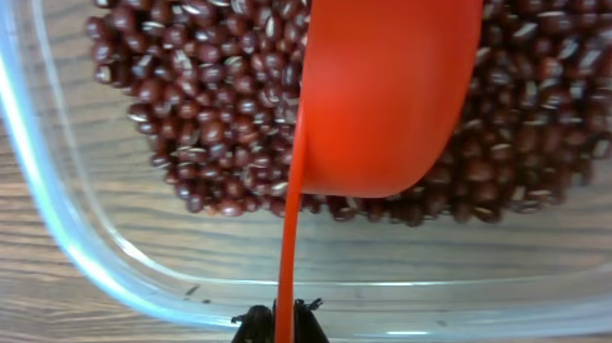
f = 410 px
Q1. Quick sanity check: pixel 261,68 more than 5.9 centimetres out from the camera? (yes/no)
A1. Yes

Q2. I wonder if pixel 607,132 is further away from the camera than pixel 82,14. (yes/no)
A2. No

Q3. Tell me if pixel 591,279 is nearer to the camera than 30 centimetres. (yes/no)
A3. Yes

